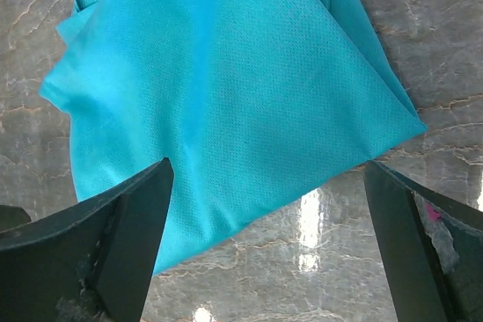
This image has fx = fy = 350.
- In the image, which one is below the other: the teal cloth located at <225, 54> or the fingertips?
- The fingertips.
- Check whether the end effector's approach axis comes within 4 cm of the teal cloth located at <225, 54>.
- Yes
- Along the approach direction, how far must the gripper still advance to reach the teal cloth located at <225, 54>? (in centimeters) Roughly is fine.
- 6 cm.
